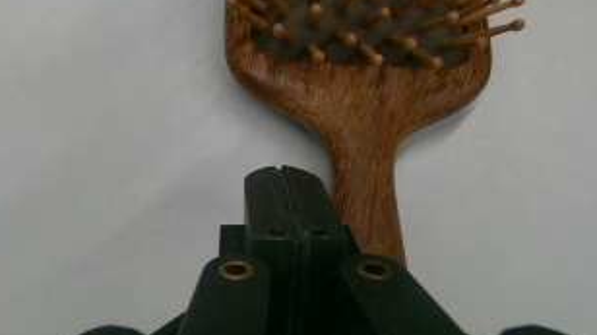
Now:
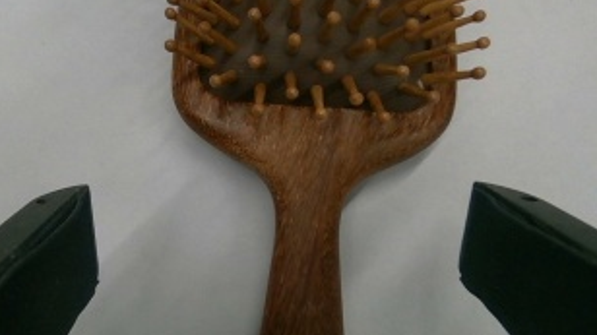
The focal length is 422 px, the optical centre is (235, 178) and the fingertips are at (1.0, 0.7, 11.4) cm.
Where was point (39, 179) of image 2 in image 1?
[91, 144]
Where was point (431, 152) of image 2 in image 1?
[470, 112]
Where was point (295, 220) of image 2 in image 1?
[353, 165]
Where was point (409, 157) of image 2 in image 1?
[453, 113]
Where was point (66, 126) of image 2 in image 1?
[117, 96]
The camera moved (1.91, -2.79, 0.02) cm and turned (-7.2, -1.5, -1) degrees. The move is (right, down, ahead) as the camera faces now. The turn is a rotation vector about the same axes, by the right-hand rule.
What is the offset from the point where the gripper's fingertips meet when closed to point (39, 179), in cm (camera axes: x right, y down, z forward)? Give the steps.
In image 1: (91, 144)
Lens distortion: small
Corrected for the turn = (91, 144) rotated by (7.2, 1.5, 1) degrees = (102, 88)
Parallax in y = 88 − 179 = -91 px
Pixels from centre = 88 − 178 = -90 px
Depth = (focal length × move down − pixels from centre × move ahead) ÷ parallax = (422 × (-2.79) − (-90) × 0.02) ÷ (-91) = (-1177.38 − (-1.8)) ÷ (-91) = -1175.58 ÷ (-91) = 12.9 cm
Right of the camera = (x − centre x) × depth ÷ focal length = (39 − 235) × 12.9 ÷ 422 = -6.0 cm
Down from the camera = (y − centre y) × depth ÷ focal length = (179 − 178) × 12.9 ÷ 422 = 0.0 cm
From the fingertips = (right, down, depth) − fingertips = (-6.0, 0.0, 12.9) − (1.0, 0.7, 11.4) = (-7.0, -0.7, 1.5) cm
Is that point where the fingertips would close? no
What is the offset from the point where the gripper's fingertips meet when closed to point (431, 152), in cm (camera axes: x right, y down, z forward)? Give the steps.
In image 1: (470, 112)
Lens distortion: small
Corrected for the turn = (470, 112) rotated by (7.2, 1.5, 1) degrees = (493, 59)
Parallax in y = 59 − 152 = -93 px
Pixels from centre = 59 − 178 = -119 px
Depth = (focal length × move down − pixels from centre × move ahead) ÷ parallax = (422 × (-2.79) − (-119) × 0.02) ÷ (-93) = (-1177.38 − (-2.38)) ÷ (-93) = -1175 ÷ (-93) = 12.6 cm
Right of the camera = (x − centre x) × depth ÷ focal length = (431 − 235) × 12.6 ÷ 422 = 5.9 cm
Down from the camera = (y − centre y) × depth ÷ focal length = (152 − 178) × 12.6 ÷ 422 = -0.8 cm
From the fingertips = (right, down, depth) − fingertips = (5.9, -0.8, 12.6) − (1.0, 0.7, 11.4) = (4.9, -1.5, 1.2) cm
Is that point where the fingertips would close? no
